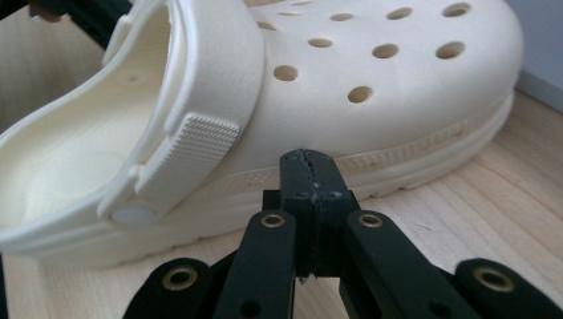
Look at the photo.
Distance from camera to the stippled heel strap @ (193,153): does it exceed 0.17 m?
no
What's the depth to pixel (280,145)? Tell me briefly.
Approximately 0.096 m.
Quick one: pixel (546,93) nearer the lens than pixel (183,114)?
no
Need depth of pixel (393,51) from the camera. Answer in a sentence.
I'd estimate 0.107 m.
Where along the depth axis is pixel (493,205), counting from the camera? Answer in a sentence.
That's 0.134 m.
